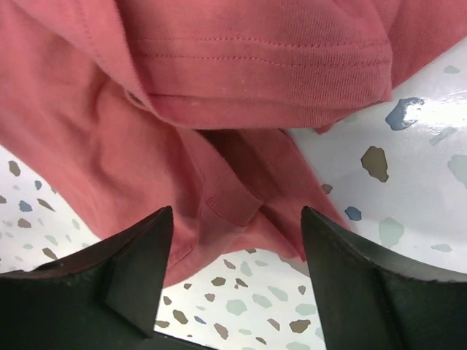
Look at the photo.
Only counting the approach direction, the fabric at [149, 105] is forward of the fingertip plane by 7 millimetres.
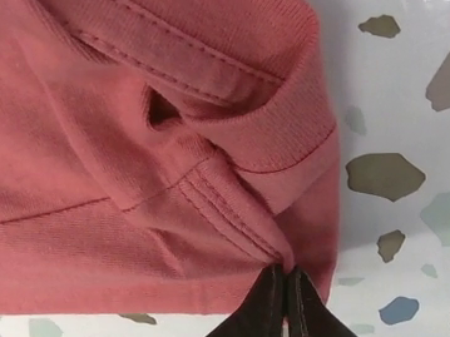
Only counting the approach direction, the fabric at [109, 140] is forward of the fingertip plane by 18 millimetres.
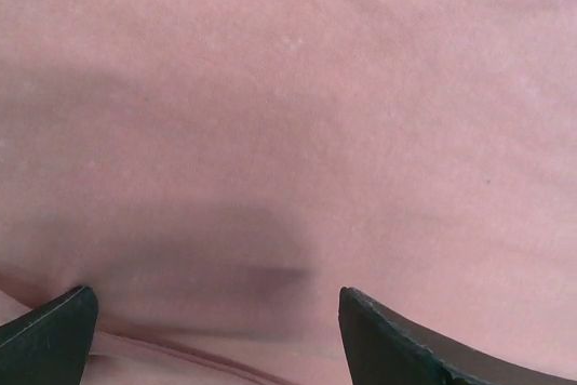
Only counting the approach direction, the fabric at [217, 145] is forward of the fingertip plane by 38 millimetres.
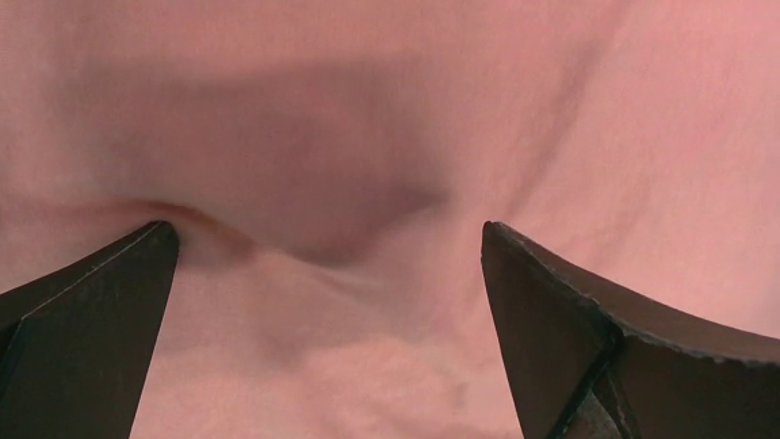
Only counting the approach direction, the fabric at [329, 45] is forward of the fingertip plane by 32 millimetres.
